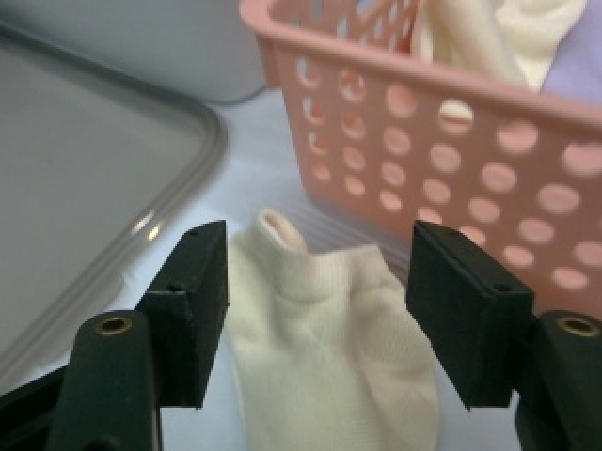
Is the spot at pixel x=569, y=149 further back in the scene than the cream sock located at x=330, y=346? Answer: No
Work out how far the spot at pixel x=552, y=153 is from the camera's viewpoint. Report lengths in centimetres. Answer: 9.7 cm
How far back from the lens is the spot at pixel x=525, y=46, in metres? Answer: 0.194 m
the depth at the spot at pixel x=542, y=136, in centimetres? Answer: 9.5 cm
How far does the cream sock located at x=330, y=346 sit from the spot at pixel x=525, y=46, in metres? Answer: 0.170 m
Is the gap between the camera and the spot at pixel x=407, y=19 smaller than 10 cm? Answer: No
